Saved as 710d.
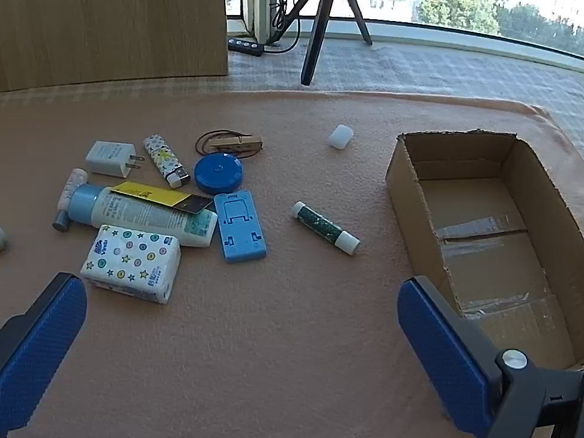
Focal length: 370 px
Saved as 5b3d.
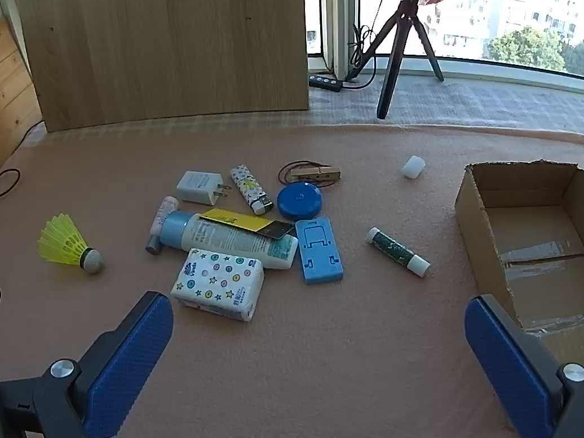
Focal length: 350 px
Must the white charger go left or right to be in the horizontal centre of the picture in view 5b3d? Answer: right
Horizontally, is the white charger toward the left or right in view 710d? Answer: left
